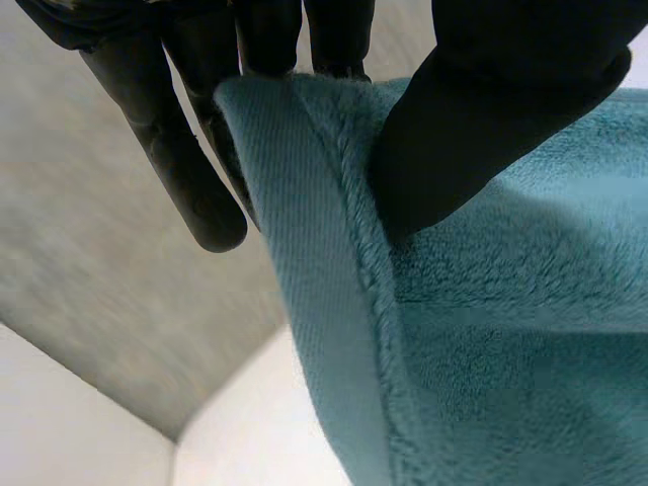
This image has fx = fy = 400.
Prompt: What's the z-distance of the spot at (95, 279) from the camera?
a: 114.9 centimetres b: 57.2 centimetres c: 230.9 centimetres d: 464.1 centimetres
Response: b

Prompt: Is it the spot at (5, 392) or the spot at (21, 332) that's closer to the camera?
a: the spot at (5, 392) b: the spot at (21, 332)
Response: a

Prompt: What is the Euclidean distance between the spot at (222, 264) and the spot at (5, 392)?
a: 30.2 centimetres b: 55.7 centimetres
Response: a

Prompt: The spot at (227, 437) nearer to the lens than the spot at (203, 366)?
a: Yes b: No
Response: a

